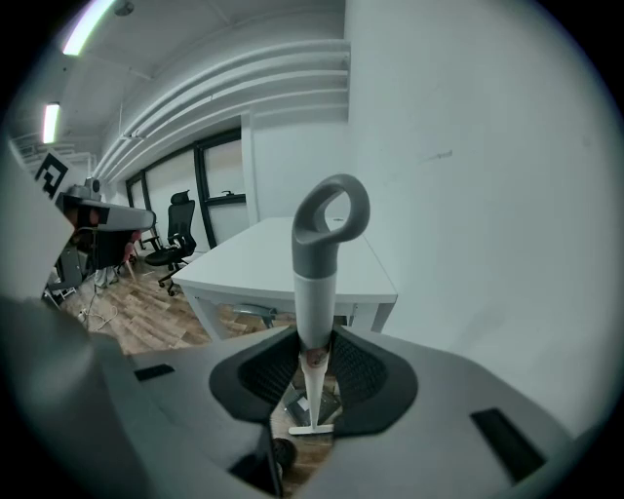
(1) Where along the depth axis is the point near (315, 287), counting from the camera?
Solution: 7.6 centimetres
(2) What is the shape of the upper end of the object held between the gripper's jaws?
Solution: It is shaped like a rounded loop with an opening through it.
(3) Between the point near (315, 287) and the spot at (287, 345), how far is it?
Solution: 4.8 centimetres
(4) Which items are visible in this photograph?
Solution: The photograph shows a gripper, a grey and white tool, a white table, a black office chair, pipes and ceiling lights.
(5) Looking at this photo, is the spot at (287, 345) or the spot at (189, 219) farther from where the picture was taken?
Solution: The spot at (189, 219)
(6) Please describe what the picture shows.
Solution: A gripper holds an upright implement in an office-like room with white walls, a table and a wood-patterned floor.
